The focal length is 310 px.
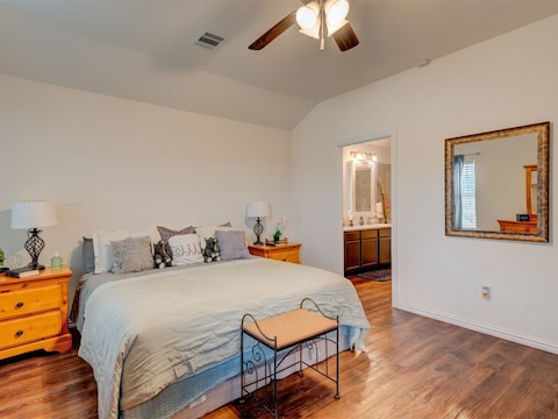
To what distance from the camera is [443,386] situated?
2.29 m

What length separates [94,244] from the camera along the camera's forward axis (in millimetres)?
2890

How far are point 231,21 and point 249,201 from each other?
2.55m

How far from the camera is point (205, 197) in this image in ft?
13.6

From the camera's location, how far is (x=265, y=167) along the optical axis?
192 inches

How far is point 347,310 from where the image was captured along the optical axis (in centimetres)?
264

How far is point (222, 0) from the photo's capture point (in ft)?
7.60

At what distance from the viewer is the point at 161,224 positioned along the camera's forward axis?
12.2 feet

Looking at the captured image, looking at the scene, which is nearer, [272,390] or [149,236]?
[272,390]

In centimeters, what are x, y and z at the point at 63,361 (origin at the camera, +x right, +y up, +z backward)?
(-178, -125, -241)

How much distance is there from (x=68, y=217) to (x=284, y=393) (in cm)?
268

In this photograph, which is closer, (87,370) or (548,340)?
(87,370)

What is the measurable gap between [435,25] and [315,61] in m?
1.11

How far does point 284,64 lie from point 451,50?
168cm

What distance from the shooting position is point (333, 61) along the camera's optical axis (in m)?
3.44

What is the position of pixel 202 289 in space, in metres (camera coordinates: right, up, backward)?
(-0.57, -0.59, -2.26)

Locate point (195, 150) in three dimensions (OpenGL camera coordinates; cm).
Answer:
(-112, 78, -407)

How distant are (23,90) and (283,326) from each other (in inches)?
127

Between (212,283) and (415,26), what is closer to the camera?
(212,283)

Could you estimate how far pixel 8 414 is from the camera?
175 cm

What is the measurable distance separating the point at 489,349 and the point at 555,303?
2.17 ft
